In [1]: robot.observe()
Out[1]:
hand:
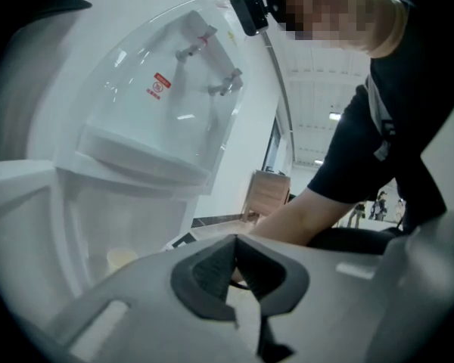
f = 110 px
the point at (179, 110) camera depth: 18 centimetres
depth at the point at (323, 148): 373 centimetres
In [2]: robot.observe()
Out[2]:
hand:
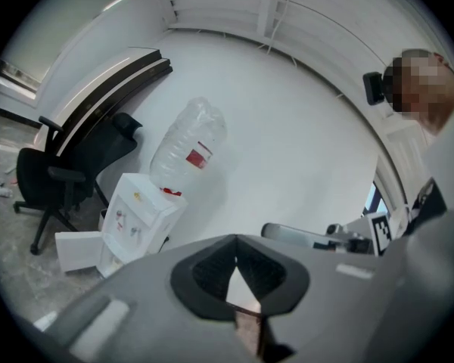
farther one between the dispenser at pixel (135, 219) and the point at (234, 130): the point at (234, 130)
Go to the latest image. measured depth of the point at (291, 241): 11 centimetres
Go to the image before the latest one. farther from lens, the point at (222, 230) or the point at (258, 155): the point at (258, 155)
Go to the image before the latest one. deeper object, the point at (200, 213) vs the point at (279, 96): the point at (279, 96)
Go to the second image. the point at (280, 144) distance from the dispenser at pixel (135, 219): 108 centimetres
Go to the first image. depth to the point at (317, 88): 161 centimetres
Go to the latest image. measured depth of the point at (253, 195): 85 centimetres
